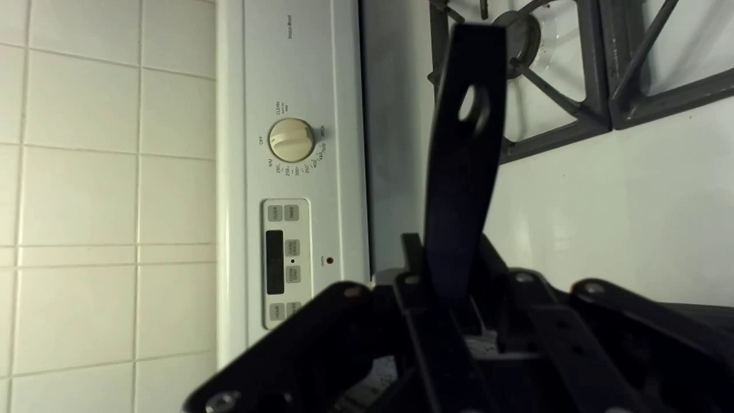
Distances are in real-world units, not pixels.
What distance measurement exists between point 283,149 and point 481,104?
0.423 metres

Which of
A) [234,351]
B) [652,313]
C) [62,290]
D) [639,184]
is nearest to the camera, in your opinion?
[652,313]

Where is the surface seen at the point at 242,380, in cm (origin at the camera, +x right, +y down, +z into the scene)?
(-2.6, 3.5, 8.7)

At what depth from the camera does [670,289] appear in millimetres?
323

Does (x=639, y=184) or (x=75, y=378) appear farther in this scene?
(x=75, y=378)

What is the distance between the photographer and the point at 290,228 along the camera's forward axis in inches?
20.32

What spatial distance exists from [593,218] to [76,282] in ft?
1.951

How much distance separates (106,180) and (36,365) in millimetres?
236

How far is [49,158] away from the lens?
52.9 cm

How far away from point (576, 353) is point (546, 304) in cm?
2.3

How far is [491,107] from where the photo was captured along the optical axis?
0.376 feet

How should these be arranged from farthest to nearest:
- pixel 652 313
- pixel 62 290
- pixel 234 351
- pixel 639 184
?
pixel 62 290 → pixel 234 351 → pixel 639 184 → pixel 652 313

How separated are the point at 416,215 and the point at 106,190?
42.6cm

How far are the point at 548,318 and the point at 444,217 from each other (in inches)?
1.71

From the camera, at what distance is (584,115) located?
1.213 ft

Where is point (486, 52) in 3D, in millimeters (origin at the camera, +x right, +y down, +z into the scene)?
(30, -41, 110)

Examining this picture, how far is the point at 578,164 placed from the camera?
0.397m

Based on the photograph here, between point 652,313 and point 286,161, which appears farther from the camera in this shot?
point 286,161

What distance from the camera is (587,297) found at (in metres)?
0.117

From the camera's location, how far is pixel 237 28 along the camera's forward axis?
0.513m

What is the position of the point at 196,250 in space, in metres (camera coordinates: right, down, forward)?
(-0.245, 0.057, 0.594)

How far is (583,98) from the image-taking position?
0.397 meters

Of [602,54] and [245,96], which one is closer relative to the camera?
[602,54]
